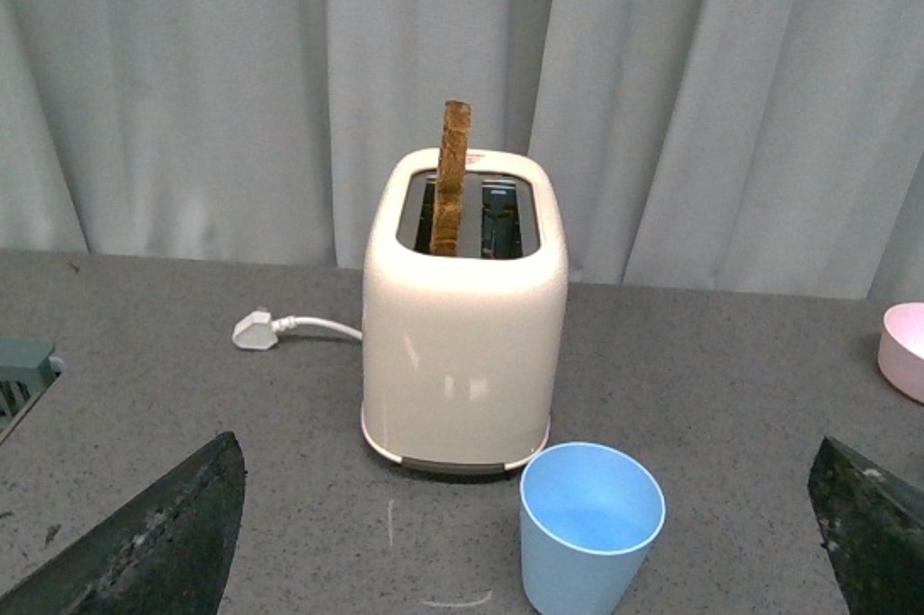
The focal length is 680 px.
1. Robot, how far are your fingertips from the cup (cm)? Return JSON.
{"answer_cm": 33.5}
